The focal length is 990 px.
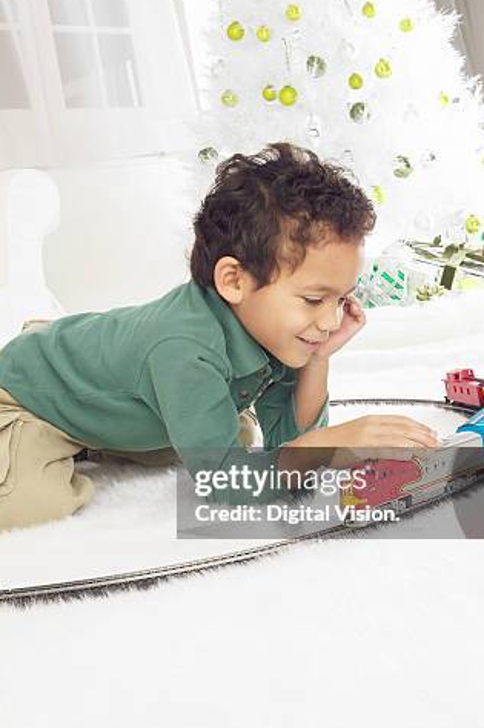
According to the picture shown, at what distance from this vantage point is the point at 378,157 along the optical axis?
8.51 feet

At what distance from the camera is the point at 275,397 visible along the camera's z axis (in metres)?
1.31

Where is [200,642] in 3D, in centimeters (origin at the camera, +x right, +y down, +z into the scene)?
(-3, 22, 78)

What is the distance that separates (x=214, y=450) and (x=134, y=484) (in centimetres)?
26

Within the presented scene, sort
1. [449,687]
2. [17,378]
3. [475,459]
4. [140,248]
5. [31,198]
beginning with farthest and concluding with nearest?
[140,248] → [31,198] → [17,378] → [475,459] → [449,687]

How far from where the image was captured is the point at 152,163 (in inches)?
139

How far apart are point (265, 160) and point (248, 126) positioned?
1.59m

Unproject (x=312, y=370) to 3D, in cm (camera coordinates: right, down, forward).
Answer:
(9, 1, 124)

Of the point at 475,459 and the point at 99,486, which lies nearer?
the point at 475,459

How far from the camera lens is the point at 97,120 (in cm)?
341

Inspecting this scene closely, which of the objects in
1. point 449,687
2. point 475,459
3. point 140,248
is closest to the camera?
point 449,687

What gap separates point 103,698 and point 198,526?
373mm

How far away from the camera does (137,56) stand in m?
3.51

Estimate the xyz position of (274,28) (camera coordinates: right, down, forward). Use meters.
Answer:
(0.09, -0.90, 2.64)

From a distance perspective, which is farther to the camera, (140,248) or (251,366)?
(140,248)

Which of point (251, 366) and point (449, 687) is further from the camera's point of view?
point (251, 366)

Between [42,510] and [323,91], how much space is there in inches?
69.1

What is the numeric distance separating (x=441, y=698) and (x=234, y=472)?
16.8 inches

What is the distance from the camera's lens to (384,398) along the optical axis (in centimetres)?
157

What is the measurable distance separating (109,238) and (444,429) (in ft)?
7.60

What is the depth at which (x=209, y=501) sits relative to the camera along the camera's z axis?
1.09 m

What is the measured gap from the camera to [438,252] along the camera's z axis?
2606mm

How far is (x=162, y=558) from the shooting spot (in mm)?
996
